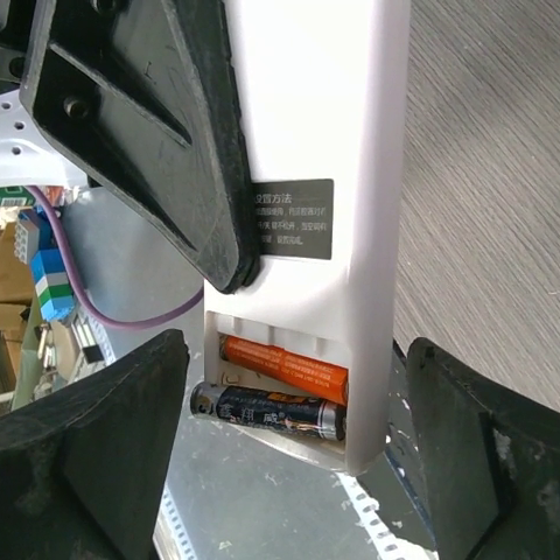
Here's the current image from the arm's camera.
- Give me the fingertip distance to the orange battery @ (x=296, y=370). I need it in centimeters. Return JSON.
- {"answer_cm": 3}
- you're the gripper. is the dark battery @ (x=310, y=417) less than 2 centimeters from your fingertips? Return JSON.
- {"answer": false}
